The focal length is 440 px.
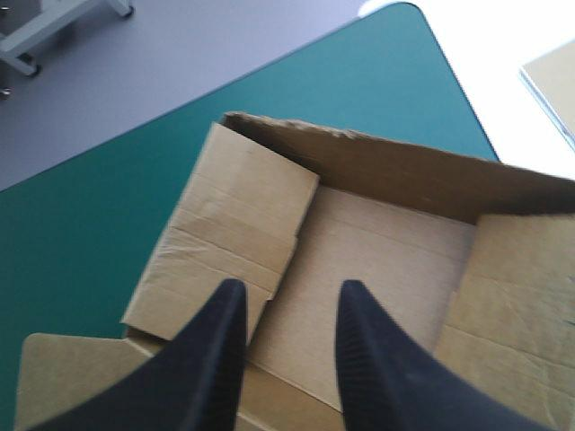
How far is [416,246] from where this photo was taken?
37.8cm

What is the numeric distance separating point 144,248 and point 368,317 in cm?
43.5

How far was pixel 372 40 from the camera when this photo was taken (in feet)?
1.516

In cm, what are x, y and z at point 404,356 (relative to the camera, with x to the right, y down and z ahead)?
(2.2, 3.0, 8.2)

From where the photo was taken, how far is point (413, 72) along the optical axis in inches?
17.01

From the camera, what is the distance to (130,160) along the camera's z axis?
54.7 centimetres

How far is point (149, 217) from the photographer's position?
505mm

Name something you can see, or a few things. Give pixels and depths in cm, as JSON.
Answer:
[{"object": "pale flat sheet", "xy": [552, 85], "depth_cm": 38.1}, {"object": "tray", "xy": [377, 250], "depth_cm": 39.0}]

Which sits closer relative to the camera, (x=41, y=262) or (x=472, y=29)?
(x=472, y=29)

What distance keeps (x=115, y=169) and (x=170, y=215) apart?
0.116 metres

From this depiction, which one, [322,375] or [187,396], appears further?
[322,375]

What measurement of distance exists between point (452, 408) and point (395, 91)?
0.399 metres

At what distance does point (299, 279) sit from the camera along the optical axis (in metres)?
0.409

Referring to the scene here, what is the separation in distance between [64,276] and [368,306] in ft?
1.690

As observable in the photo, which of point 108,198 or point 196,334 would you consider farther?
point 108,198

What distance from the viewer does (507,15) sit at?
1.377ft

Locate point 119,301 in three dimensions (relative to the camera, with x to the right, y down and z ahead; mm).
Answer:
(-181, 116, 484)

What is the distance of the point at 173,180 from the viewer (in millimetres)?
510
